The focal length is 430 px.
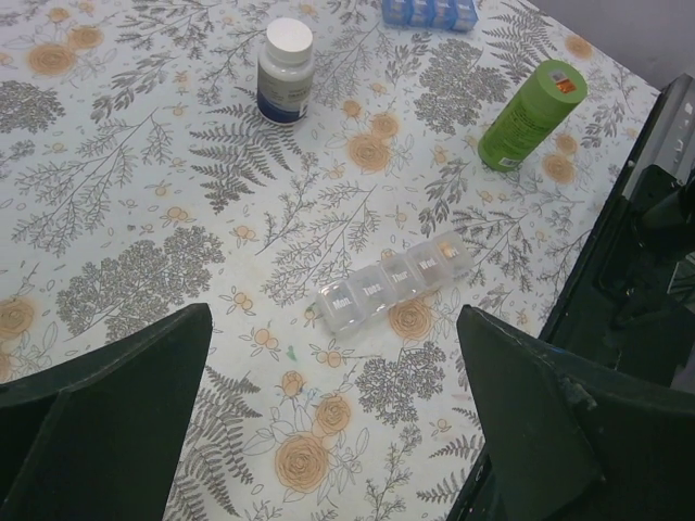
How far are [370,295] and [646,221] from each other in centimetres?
30.9

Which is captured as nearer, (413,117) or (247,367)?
(247,367)

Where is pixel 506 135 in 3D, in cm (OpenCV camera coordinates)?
(16.3, -12.6, 41.2)

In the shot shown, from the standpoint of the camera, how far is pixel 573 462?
7.8 cm

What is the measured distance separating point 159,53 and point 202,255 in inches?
8.86

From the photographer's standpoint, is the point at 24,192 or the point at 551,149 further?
the point at 551,149

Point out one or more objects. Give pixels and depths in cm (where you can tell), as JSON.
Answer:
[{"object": "green bottle", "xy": [530, 114], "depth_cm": 38.1}, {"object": "clear pill-box strip", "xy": [393, 284]}, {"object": "desk", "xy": [130, 195], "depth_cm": 36.2}]

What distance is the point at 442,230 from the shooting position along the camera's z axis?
0.414 m

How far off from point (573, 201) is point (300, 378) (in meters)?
0.350

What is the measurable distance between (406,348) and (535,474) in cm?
26.9

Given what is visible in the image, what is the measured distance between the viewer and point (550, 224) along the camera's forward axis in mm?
442

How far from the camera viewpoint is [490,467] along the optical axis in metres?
0.340

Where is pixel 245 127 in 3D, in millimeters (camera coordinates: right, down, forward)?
(-90, -132, 411)

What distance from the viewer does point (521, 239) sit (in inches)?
16.80

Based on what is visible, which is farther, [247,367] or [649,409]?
[247,367]

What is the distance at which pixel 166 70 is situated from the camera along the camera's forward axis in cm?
41.7

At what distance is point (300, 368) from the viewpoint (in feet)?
1.107

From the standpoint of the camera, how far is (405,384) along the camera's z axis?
1.145 feet
